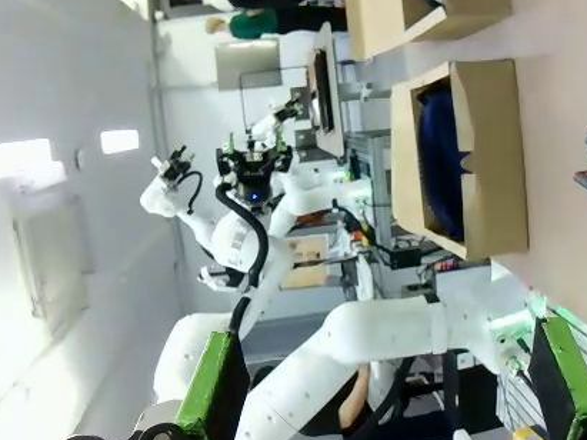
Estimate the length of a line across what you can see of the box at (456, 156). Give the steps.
Real span ≈ 24.0 cm
Opposite edges: (452, 63), (462, 257)
Span in pixels = sqrt((462 - 452)^2 + (257 - 63)^2) = 194 px
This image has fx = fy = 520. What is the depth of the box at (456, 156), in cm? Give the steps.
Distance from the camera = focal length * real span / span in pixels = 520 * 24.0 / 194 = 64.3 cm
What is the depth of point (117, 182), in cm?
378.8
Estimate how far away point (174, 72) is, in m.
4.919
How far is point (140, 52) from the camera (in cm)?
480.7
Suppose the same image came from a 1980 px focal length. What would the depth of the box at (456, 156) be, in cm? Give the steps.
Distance from the camera = focal length * real span / span in pixels = 1980 * 24.0 / 194 = 244.9 cm
